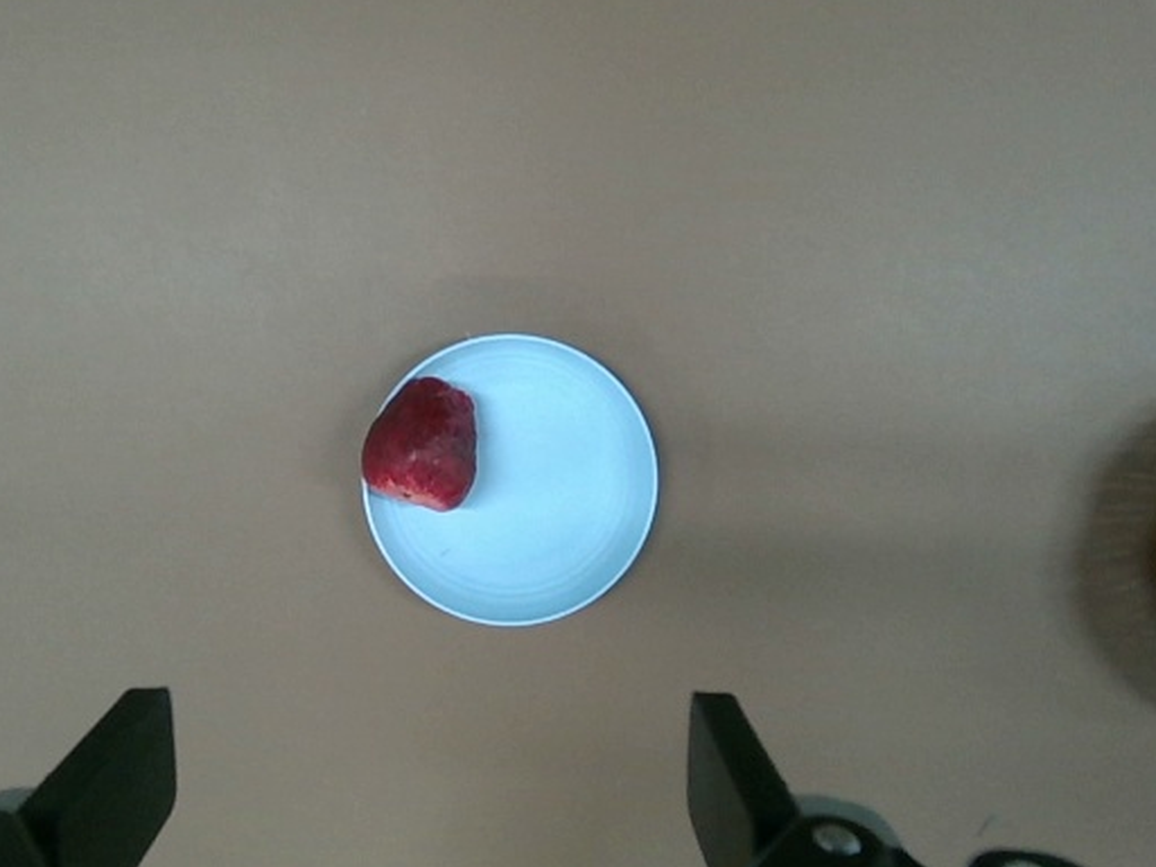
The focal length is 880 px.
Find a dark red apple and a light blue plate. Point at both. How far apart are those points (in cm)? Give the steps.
Dark red apple: at (421, 443), depth ~ 54.0 cm
Light blue plate: at (556, 515), depth ~ 60.9 cm
Gap across the image ~ 10.3 cm
Depth gap = 60.9 - 54.0 = 6.9 cm
Straight-line distance = sqrt(gap across the image**2 + depth gap**2) = sqrt(10.3**2 + 6.9**2) = 12.4 cm
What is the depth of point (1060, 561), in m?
0.616
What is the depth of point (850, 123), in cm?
59.6
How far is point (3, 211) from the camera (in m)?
0.604
